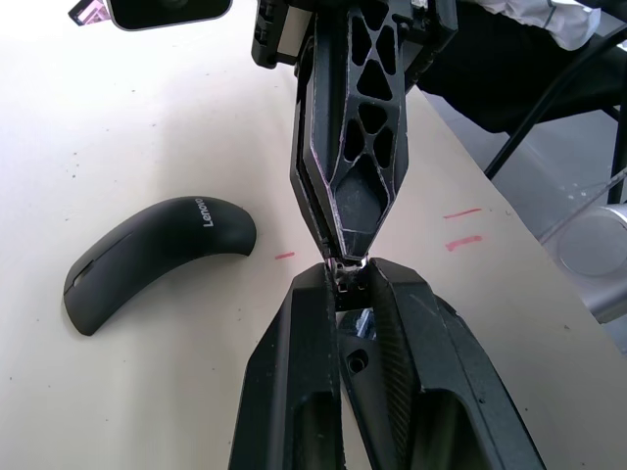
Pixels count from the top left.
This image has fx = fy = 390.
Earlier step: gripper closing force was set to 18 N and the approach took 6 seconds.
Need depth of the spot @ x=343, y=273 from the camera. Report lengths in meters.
0.097 m

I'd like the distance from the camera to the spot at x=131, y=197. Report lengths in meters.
0.283 m

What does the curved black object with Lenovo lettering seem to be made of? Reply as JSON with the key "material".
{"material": "plastic"}

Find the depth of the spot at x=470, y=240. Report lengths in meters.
0.218 m

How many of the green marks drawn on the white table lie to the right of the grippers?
The marks on the table are red, not green, and two of them lie to the right of the grippers.

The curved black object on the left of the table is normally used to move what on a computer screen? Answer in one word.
Cursor

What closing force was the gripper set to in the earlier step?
The gripper's closing force was set to 18 N.

